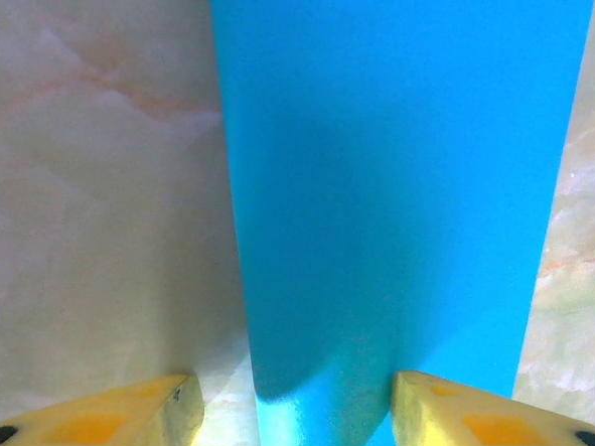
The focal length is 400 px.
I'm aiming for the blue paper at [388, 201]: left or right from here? Right
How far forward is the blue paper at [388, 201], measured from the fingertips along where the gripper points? 0.4 in
